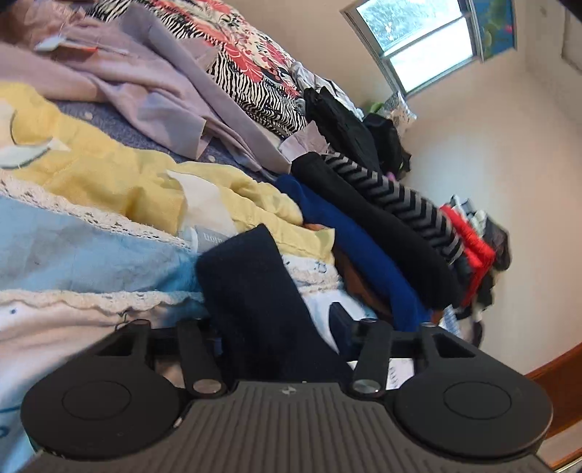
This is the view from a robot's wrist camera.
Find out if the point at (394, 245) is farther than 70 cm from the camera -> Nope
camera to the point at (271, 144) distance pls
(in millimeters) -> Around 336 mm
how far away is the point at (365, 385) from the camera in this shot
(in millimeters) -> Around 60 mm
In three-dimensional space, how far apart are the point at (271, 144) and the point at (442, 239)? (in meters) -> Around 0.260 m
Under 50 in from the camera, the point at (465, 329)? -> Nope
